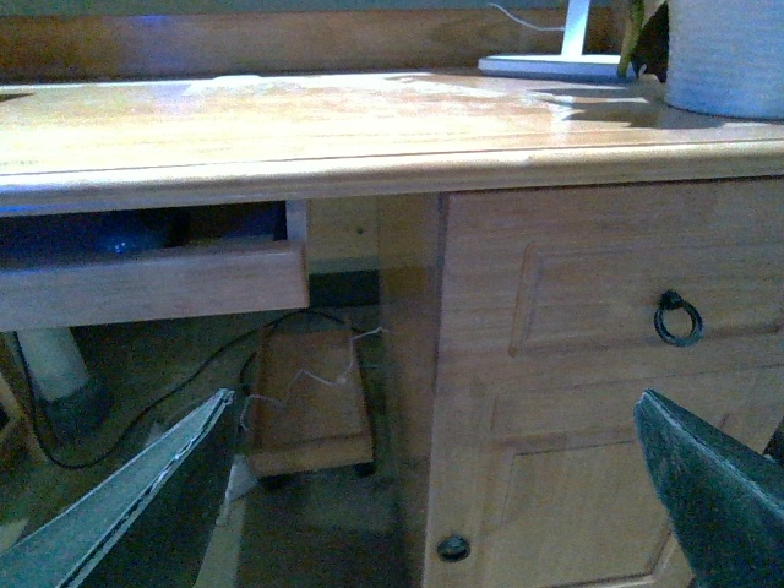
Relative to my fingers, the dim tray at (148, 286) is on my left.
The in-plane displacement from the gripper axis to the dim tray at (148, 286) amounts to 18 cm to the left and 9 cm down.
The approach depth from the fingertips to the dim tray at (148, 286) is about 22 cm.
